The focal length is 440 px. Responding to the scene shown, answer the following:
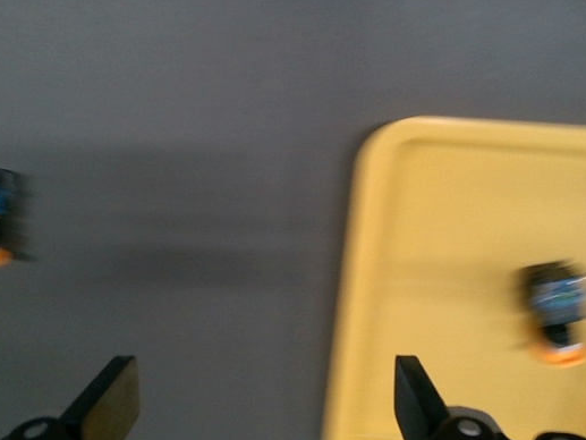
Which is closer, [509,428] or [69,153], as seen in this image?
[69,153]

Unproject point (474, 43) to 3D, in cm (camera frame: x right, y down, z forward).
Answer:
(12.5, -12.2, 30.2)

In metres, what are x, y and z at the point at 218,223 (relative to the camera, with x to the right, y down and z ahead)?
(-0.061, 0.003, 0.357)

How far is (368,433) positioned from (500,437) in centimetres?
35.6

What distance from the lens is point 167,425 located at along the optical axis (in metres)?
0.434

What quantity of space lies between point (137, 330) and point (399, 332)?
0.234 m

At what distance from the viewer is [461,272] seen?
36.1 centimetres

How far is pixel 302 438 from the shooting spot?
0.432m

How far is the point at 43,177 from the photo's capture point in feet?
1.145

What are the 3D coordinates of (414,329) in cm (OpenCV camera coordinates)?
(10.5, 9.5, 38.1)

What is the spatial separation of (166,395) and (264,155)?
0.836ft

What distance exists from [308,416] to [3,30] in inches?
16.24

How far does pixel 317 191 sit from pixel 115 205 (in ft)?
0.542

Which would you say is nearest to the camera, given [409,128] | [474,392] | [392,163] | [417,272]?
[409,128]

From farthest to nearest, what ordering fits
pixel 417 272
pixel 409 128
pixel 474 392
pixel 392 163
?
pixel 474 392
pixel 417 272
pixel 392 163
pixel 409 128

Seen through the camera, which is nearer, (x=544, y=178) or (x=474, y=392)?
(x=544, y=178)

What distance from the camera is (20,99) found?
12.90 inches

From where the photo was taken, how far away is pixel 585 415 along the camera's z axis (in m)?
0.409

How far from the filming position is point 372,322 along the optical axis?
1.245 feet

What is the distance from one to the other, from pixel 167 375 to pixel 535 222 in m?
0.348

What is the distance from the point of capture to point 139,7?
0.302 m

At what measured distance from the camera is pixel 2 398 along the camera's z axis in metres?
0.430

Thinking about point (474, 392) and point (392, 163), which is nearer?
point (392, 163)
